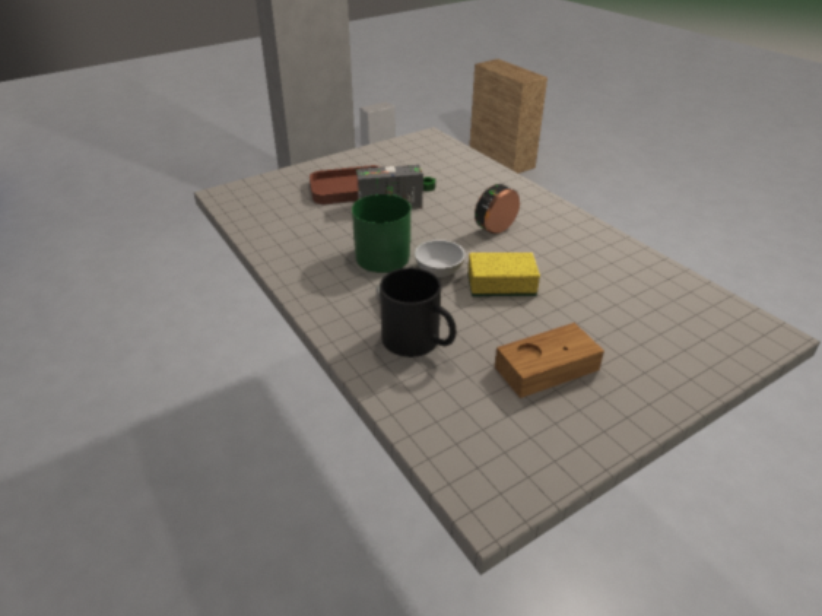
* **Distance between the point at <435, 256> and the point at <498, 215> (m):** 0.139 metres
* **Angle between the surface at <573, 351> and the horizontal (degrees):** 1°
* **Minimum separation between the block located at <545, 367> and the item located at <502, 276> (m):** 0.108 metres
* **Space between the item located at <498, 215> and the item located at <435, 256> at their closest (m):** 0.081 metres
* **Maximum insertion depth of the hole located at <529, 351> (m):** 0.007 metres
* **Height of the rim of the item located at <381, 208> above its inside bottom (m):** 0.093 metres
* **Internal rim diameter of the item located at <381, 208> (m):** 0.094 metres
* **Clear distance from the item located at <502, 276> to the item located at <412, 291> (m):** 0.094 metres
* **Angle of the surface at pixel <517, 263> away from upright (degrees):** 90°
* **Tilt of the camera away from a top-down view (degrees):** 51°
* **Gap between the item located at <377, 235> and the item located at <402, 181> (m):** 0.072 metres
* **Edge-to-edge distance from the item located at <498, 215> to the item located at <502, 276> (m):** 0.095 metres
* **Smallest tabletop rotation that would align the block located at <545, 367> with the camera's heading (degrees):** 65°
